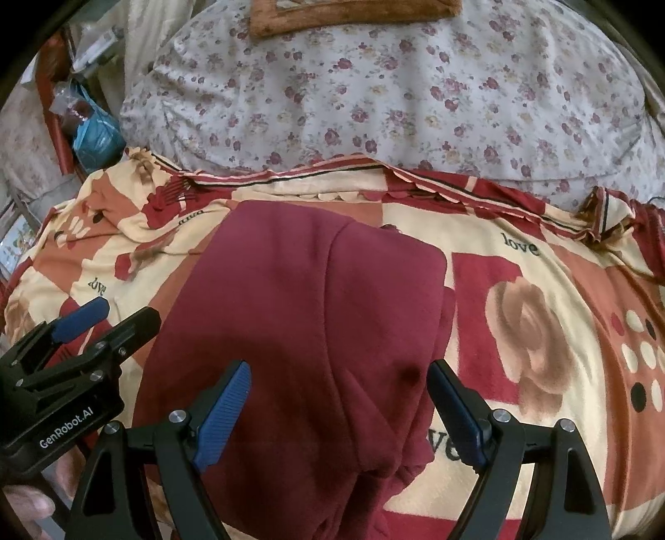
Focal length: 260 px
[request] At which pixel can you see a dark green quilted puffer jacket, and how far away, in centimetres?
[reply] can't see any dark green quilted puffer jacket
[request] Where in the image can you see the garment?
[reply] (299, 324)
[request] Between the spot at (276, 244) and the spot at (446, 219), how far is it (centimetres)?
[reply] roughly 23.6 cm
